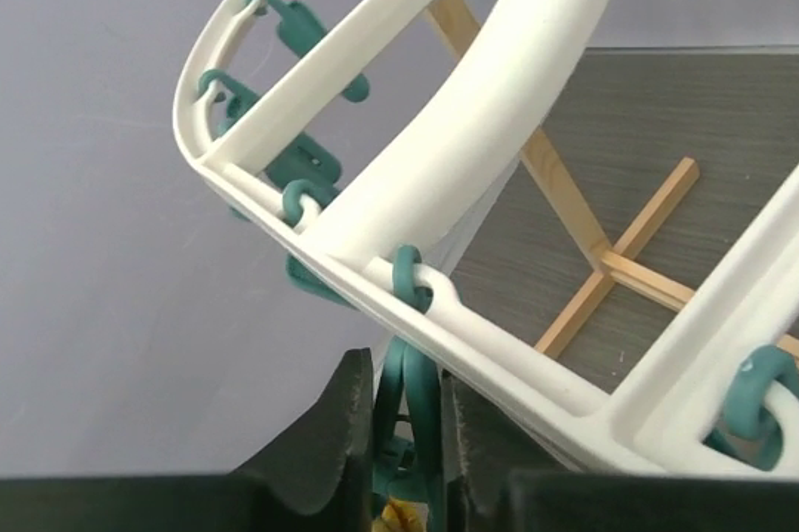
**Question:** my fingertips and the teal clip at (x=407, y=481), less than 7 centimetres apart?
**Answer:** yes

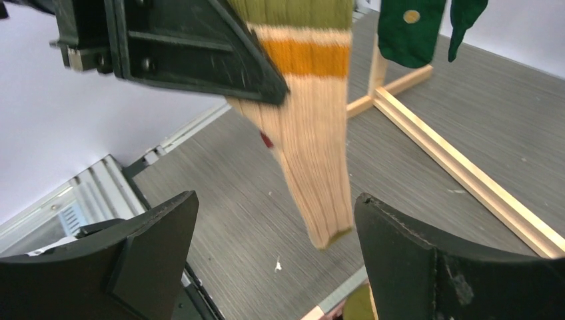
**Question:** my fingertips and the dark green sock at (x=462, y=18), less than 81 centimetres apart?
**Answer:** yes

